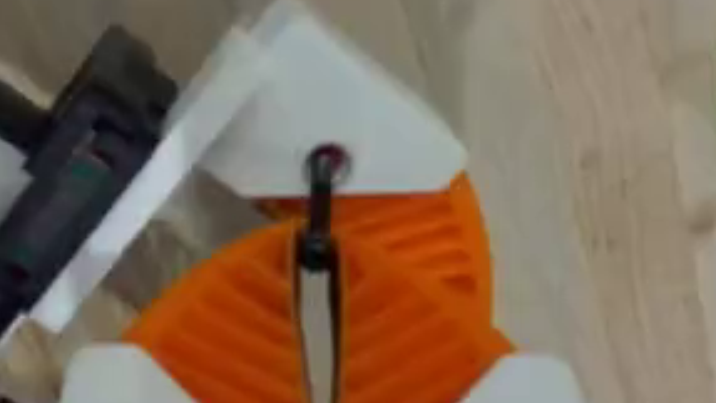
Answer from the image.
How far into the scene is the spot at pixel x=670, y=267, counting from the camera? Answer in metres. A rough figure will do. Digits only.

0.41

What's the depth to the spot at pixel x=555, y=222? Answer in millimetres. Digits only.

401

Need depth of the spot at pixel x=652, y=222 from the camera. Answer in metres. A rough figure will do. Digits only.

0.40

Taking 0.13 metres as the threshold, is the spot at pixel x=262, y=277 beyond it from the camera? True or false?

True.

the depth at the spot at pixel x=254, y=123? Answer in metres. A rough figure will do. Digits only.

0.20

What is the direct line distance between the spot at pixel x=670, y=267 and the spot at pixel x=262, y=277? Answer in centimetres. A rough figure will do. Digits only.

29

